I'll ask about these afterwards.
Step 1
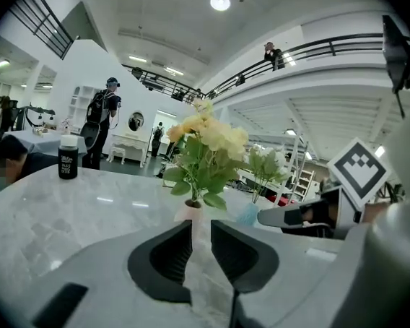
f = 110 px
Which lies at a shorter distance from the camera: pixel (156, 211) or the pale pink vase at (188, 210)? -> the pale pink vase at (188, 210)
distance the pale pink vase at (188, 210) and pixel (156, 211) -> 0.20 meters
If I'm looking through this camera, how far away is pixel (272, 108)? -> 2.51 meters
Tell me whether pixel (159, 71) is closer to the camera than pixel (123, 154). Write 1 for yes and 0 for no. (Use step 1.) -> 0
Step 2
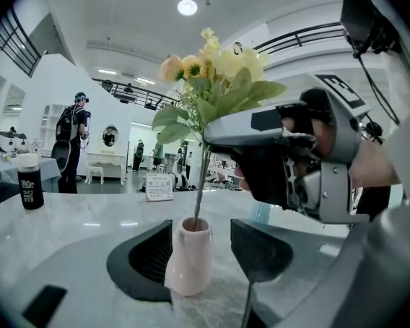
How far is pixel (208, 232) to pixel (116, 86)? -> 5.82 meters
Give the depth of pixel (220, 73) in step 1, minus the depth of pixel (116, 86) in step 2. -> 0.98 meters
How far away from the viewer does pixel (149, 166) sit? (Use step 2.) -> 4.44 meters
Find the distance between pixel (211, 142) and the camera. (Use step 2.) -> 0.13 meters
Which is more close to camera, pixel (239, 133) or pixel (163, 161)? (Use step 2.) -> pixel (239, 133)
